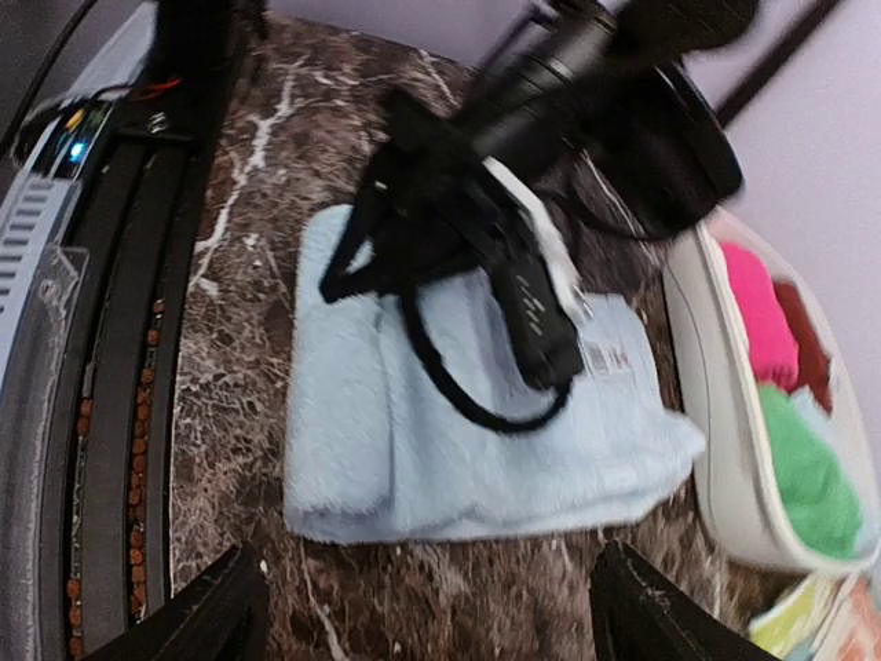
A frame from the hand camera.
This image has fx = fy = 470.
**in the frame, does the pale blue towel located at (383, 462) sit left or right of the green towel located at (821, 501)?**
left

**Moving the gripper 20 cm ahead, are its fingertips left short of the green towel located at (821, 501)?**
no

